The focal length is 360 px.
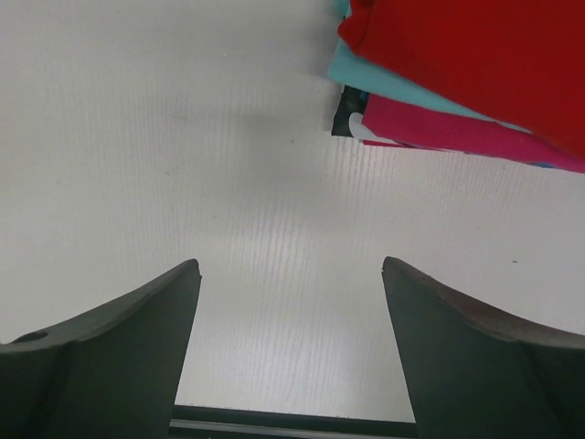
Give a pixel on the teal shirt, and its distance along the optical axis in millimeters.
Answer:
(384, 83), 198 millimeters

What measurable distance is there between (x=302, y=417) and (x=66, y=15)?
1.262 ft

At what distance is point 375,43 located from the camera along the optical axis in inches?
6.74

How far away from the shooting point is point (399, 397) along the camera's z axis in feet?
1.124

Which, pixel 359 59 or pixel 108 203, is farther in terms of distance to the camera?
pixel 108 203

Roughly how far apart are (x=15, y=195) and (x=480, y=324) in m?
0.328

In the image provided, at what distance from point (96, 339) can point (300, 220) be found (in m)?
0.220

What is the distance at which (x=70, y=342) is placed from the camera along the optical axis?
0.069 m

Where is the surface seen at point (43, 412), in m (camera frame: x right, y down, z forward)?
(-0.043, 0.032, 0.061)

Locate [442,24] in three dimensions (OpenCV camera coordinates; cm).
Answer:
(6.9, -9.3, 16.3)

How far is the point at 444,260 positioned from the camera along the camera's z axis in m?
0.298

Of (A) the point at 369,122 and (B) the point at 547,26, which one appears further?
(A) the point at 369,122

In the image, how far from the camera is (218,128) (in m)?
0.264

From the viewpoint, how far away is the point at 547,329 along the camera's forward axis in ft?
0.251

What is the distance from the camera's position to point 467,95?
18.1 centimetres

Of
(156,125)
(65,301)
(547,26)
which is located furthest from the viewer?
(65,301)

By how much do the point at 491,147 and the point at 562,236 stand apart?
0.140 m

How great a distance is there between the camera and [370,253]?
296mm
